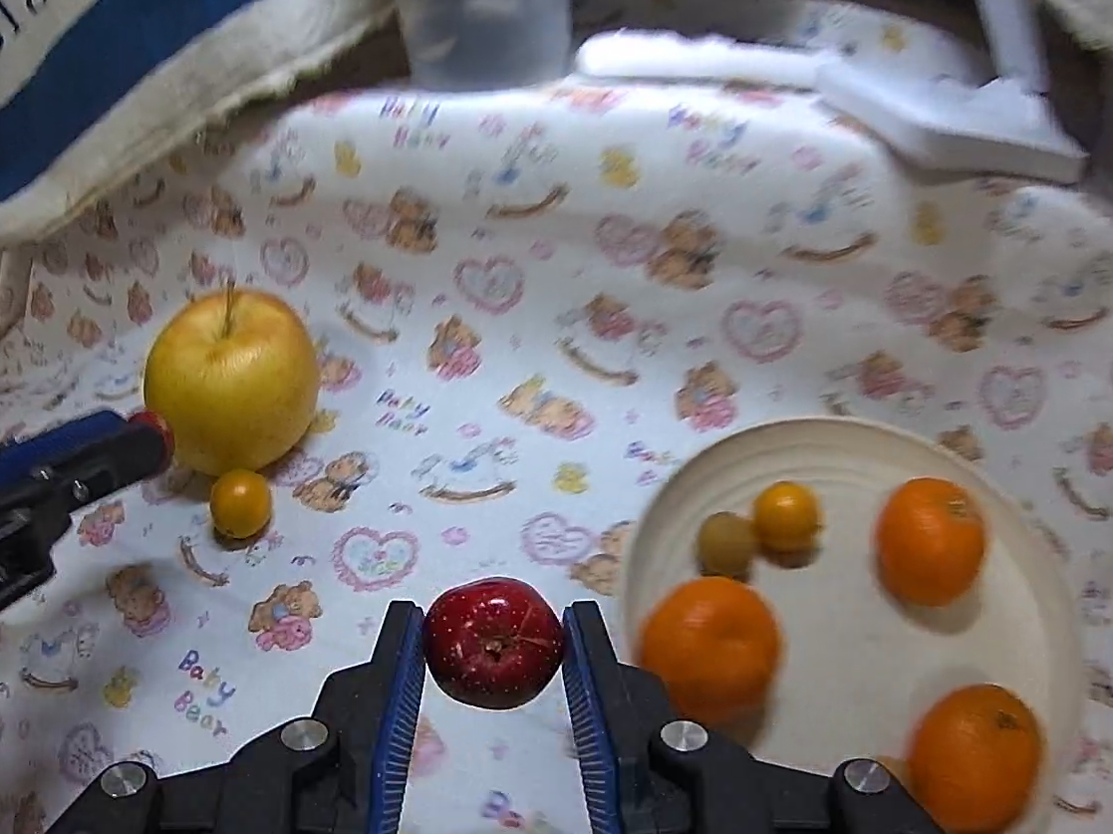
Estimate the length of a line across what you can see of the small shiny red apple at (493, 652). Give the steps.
True size ≈ 2.6 cm
Endpoints: (493, 577), (493, 709)
Size in pixels = 709 - 577 = 132 px
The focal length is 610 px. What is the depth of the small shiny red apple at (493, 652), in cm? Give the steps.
Depth = focal length * true size / size in pixels = 610 * 2.6 / 132 = 12.0 cm
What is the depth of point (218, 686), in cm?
20.7
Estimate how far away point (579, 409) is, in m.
0.297
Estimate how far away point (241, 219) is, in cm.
32.6
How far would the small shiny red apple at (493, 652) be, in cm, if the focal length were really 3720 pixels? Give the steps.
Depth = focal length * true size / size in pixels = 3720 * 2.6 / 132 = 73.3 cm
